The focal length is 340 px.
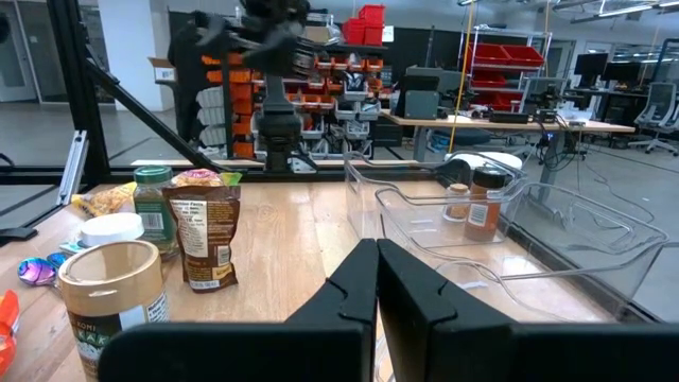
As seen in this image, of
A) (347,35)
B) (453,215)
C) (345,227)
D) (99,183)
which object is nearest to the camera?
(453,215)

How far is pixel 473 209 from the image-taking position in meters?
0.48

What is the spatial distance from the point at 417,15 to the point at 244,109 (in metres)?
2.79

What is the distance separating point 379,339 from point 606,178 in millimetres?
4200

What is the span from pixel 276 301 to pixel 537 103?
3483 mm

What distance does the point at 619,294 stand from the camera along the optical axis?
36.0 cm

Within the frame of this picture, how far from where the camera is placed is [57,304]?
0.35 m

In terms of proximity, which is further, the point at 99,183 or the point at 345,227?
the point at 99,183

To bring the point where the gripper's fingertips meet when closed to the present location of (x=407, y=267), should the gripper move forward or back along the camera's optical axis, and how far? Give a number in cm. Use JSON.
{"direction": "back", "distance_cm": 2.7}

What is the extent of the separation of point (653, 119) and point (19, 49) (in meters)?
8.12

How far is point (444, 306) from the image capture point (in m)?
0.06

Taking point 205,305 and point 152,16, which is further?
point 152,16

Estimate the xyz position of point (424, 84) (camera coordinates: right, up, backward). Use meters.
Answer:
(0.572, 0.737, -2.324)

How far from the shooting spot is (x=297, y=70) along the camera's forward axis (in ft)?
1.58

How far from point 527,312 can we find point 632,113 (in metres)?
5.65

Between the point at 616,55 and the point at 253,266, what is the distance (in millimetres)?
5675

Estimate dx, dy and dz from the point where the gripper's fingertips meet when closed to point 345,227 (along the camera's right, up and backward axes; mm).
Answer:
(-3, -37, -443)

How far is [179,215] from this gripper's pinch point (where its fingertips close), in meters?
0.29

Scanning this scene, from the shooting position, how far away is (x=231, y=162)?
80.1 cm

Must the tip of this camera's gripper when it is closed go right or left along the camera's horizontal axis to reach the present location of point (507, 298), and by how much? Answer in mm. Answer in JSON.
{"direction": "right", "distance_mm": 182}

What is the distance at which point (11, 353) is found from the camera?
0.26m

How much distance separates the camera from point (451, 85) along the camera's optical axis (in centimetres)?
248.7

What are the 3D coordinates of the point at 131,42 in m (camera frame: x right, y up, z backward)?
(-2.555, 1.824, -4.129)

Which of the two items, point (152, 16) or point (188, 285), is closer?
point (188, 285)

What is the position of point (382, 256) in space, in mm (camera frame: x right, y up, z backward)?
(11, -17, -90)

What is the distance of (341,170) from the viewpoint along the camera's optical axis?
0.81 metres

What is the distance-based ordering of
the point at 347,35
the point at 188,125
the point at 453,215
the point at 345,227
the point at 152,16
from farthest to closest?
the point at 152,16 → the point at 188,125 → the point at 347,35 → the point at 345,227 → the point at 453,215
